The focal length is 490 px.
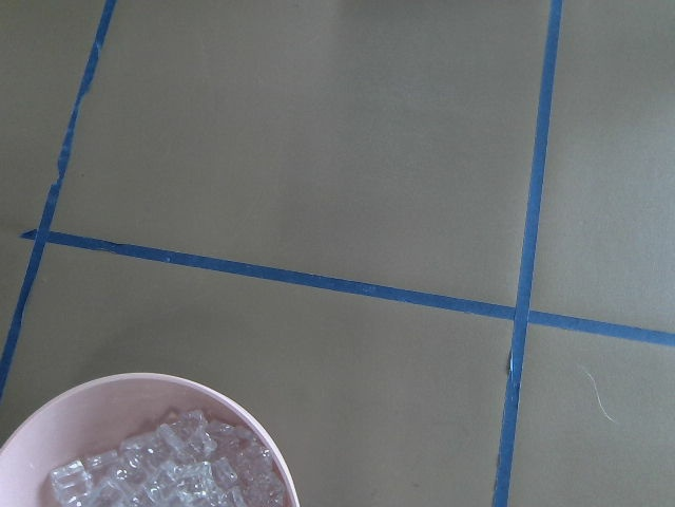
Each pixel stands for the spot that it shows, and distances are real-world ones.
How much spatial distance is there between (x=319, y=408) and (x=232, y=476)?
0.08 m

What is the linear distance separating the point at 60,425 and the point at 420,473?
0.25 metres

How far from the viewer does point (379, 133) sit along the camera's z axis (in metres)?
0.41

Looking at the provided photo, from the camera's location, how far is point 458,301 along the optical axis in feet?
1.27

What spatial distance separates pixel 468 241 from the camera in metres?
0.40

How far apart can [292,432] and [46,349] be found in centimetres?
21.3

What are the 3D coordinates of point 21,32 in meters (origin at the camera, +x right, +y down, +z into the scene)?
(-0.295, -0.204, 0.451)

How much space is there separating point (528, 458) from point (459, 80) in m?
0.31

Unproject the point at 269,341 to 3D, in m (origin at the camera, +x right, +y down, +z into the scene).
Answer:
(-0.055, 0.072, 0.389)

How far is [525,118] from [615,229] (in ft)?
0.38

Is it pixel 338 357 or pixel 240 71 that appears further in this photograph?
pixel 240 71

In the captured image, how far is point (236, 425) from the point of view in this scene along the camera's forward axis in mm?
343

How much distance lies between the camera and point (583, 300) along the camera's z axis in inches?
15.03

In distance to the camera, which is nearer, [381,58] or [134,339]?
[134,339]

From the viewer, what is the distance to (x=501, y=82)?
417 mm

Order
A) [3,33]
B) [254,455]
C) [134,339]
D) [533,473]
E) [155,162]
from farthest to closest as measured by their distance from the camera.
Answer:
[3,33] → [155,162] → [134,339] → [533,473] → [254,455]

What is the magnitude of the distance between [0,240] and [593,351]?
19.47 inches

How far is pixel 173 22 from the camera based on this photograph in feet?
1.46

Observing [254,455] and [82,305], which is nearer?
[254,455]

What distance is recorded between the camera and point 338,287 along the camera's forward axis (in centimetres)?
39.4

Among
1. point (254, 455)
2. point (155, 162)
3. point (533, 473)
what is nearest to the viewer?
point (254, 455)

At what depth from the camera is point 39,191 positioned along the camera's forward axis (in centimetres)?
42.2

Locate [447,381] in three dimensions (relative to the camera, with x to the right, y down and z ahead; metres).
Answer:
(0.084, 0.100, 0.377)
